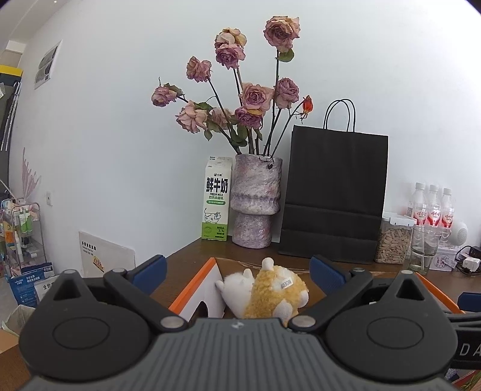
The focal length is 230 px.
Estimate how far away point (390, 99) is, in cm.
53.1
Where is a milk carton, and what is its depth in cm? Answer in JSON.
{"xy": [216, 183], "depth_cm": 61.2}
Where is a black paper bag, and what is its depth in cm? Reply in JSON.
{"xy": [336, 180], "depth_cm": 51.3}
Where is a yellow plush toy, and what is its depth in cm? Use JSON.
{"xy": [279, 292], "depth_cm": 19.7}
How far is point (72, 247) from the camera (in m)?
1.006
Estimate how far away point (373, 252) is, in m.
0.487
